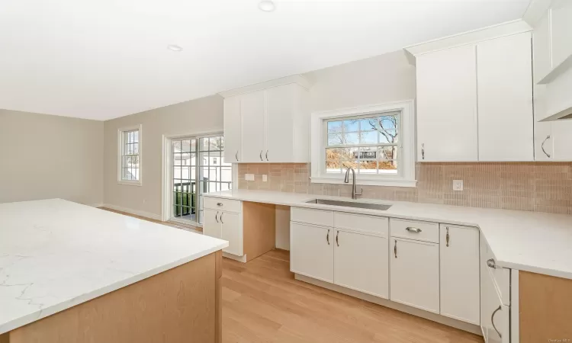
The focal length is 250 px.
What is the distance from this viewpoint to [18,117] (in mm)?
5469

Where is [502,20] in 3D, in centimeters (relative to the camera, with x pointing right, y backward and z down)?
(178, -204, -124)

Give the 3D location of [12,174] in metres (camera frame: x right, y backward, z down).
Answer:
(-5.95, -5.39, 0.06)

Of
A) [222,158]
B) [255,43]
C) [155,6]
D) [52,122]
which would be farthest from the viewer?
[52,122]

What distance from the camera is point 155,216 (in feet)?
17.6

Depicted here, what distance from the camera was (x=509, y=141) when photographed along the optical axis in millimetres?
1905

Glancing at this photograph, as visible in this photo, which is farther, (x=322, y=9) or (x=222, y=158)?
(x=222, y=158)

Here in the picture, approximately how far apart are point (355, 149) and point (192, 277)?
2442 millimetres

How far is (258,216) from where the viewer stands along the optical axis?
3.35 metres

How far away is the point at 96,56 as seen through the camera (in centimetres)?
273

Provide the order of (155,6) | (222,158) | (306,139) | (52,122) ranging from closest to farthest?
(155,6) → (306,139) → (222,158) → (52,122)

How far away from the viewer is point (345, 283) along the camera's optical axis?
7.69ft

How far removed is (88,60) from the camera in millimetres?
2857

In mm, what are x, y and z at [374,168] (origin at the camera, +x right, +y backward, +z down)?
(1048, -2920, -31)

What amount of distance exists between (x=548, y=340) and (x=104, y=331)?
1754 millimetres

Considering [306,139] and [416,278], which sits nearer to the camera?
[416,278]

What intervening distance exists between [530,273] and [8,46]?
177 inches

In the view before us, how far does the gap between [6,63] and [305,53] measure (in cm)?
351

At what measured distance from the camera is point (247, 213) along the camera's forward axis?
3172 mm

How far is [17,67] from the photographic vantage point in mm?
3039

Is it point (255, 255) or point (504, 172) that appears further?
point (255, 255)

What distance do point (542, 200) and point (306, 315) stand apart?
7.23 ft

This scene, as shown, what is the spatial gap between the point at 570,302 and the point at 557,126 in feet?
4.06
